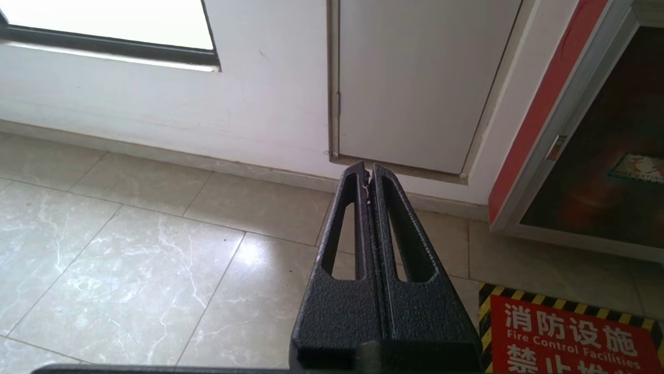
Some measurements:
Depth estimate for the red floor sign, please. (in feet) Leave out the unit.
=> 3.7
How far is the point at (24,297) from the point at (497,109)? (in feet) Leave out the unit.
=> 5.8
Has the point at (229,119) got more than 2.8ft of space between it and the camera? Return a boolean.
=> true
